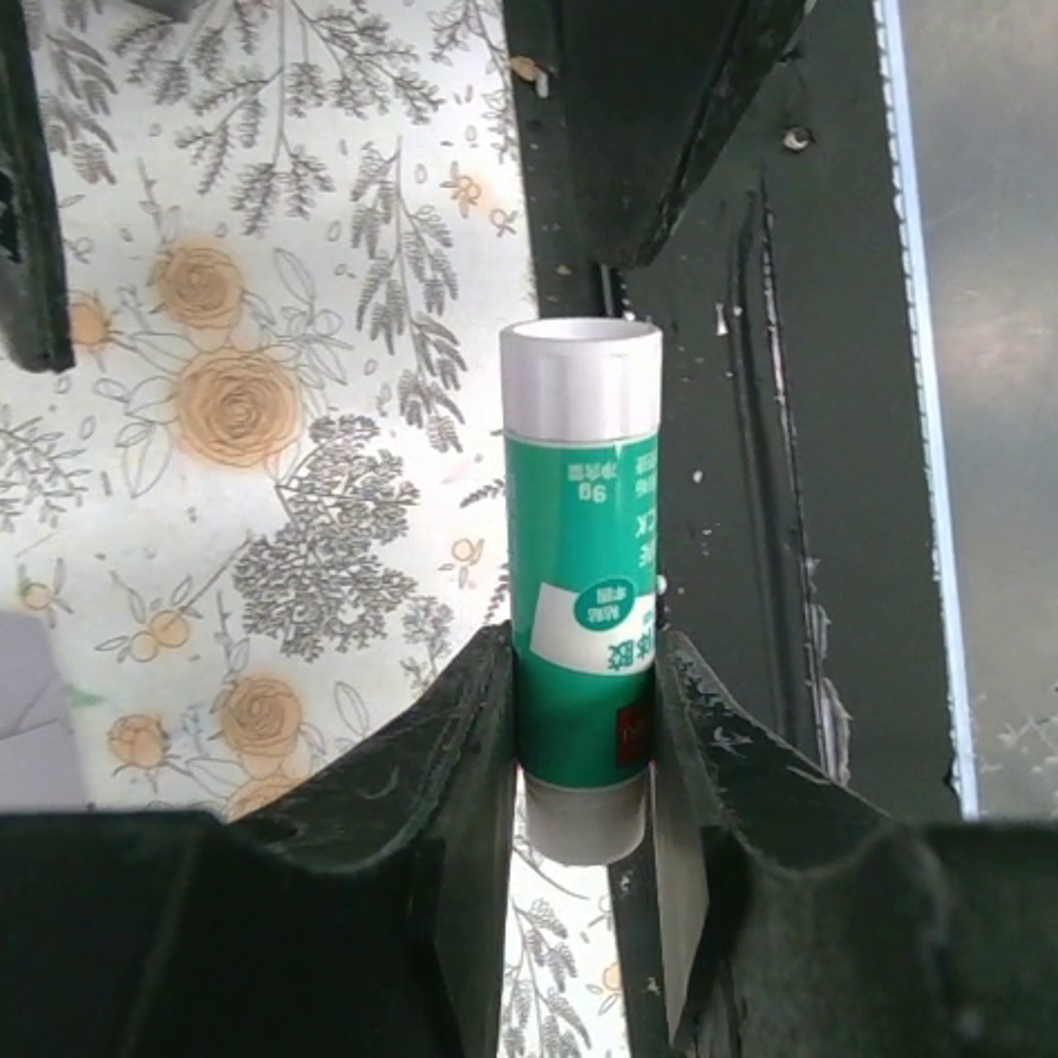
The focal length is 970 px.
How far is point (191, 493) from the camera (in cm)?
32.2
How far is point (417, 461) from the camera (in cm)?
34.1
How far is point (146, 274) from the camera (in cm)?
31.6
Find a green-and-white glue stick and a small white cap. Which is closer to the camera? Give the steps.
Green-and-white glue stick: pixel (578, 363), depth ~ 10.9 cm
Small white cap: pixel (584, 824), depth ~ 13.1 cm
Depths: 10.9 < 13.1
Closer to the camera: green-and-white glue stick
